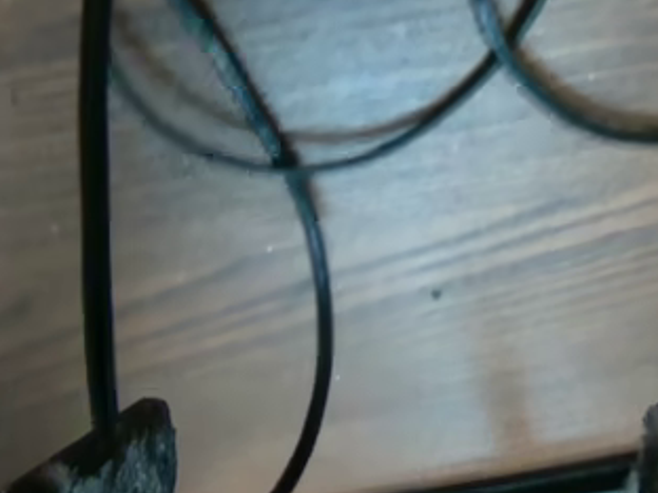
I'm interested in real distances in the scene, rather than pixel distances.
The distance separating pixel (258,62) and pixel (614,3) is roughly 3.6 in.
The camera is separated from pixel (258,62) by 6.8 in.
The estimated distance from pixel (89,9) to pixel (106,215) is 2.7 in.
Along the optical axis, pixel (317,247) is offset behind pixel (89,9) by 2.7 in.
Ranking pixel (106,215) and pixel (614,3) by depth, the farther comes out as pixel (106,215).
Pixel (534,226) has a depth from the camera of 8.7 in.
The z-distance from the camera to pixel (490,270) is 9.3 in.
